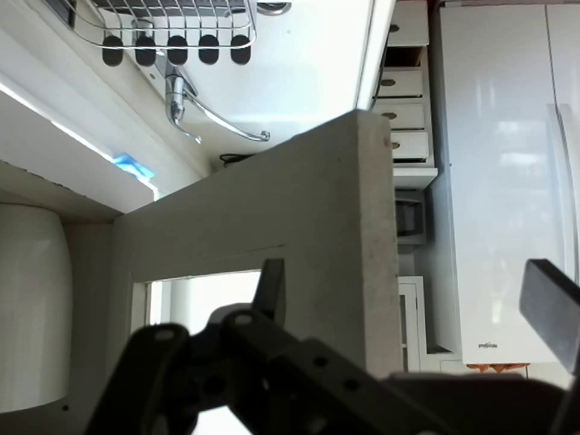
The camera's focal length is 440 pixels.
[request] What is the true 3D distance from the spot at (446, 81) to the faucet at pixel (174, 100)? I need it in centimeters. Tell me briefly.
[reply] distance from the spot at (446, 81) to the faucet at pixel (174, 100) is roughly 109 cm
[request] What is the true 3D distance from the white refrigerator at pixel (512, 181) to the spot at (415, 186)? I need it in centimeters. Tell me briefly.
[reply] distance from the white refrigerator at pixel (512, 181) to the spot at (415, 186) is roughly 41 cm
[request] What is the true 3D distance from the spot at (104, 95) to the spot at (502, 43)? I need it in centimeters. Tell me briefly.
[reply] distance from the spot at (104, 95) to the spot at (502, 43) is roughly 150 cm
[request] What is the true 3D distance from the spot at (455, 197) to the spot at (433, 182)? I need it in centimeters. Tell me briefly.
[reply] distance from the spot at (455, 197) to the spot at (433, 182) is roughly 20 cm
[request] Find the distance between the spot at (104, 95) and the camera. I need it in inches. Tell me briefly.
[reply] The distance from the camera to the spot at (104, 95) is 37 in.
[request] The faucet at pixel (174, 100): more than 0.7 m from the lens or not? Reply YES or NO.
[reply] YES
